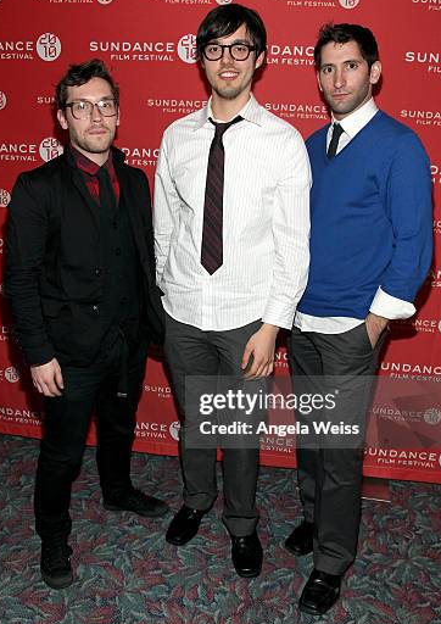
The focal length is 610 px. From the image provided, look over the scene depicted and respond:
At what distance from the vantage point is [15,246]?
203 cm

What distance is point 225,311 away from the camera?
222 centimetres

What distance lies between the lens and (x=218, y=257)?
7.15 feet

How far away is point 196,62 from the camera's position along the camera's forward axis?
2.74m

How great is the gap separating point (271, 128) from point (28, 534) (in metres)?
1.95

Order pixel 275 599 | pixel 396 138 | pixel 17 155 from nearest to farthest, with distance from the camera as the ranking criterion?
pixel 396 138 < pixel 275 599 < pixel 17 155

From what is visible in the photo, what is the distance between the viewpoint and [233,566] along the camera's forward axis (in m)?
2.51

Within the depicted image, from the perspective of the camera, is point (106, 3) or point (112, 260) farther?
point (106, 3)

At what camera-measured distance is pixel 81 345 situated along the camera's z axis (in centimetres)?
218

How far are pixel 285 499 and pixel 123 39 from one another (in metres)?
2.28

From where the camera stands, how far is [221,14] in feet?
6.68

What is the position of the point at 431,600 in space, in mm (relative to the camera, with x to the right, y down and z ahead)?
(795, 1081, 2345)

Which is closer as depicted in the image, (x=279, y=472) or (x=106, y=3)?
(x=106, y=3)

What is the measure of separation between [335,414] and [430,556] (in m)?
0.90

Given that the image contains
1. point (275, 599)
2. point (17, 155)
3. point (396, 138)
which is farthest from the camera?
point (17, 155)

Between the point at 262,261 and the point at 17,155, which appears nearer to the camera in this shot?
the point at 262,261

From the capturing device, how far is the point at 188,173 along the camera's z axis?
2.21m

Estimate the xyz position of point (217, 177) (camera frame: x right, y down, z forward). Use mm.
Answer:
(-11, -471, 2132)

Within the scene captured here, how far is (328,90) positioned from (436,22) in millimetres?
848

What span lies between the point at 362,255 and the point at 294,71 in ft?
3.54

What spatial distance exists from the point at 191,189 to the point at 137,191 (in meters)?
0.23

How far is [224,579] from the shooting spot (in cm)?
243

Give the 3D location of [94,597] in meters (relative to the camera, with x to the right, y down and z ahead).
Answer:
(-0.47, 1.06, 2.32)
